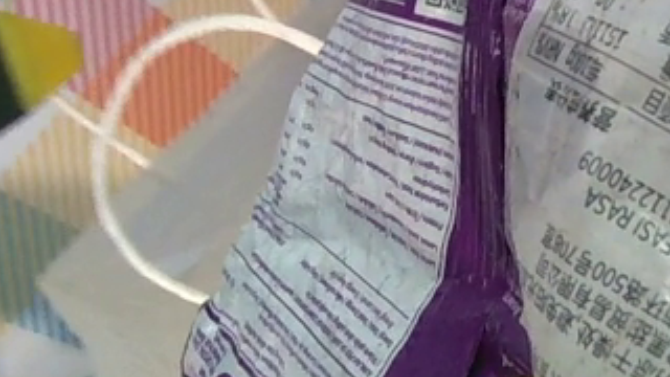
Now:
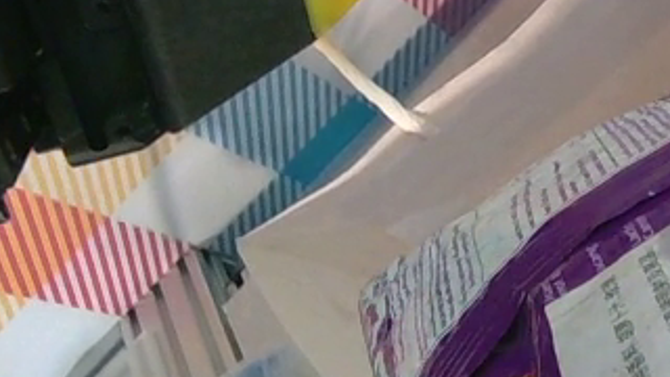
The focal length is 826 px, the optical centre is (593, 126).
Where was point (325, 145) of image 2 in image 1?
hidden
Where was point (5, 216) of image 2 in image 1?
out of view
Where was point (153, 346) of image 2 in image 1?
out of view
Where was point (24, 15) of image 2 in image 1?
out of view
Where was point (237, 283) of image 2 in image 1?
out of view
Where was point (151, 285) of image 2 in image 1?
out of view
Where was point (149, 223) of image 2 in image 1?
out of view
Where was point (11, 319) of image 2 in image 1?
out of view
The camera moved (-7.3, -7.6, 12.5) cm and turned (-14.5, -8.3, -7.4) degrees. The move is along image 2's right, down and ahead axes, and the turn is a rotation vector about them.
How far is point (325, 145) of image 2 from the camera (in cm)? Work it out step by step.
In image 1: hidden, so can't triangulate
Depth by eye ≈ 67.4 cm
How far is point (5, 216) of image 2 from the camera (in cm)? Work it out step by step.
In image 1: out of view, so can't triangulate
Depth by eye ≈ 14.3 cm
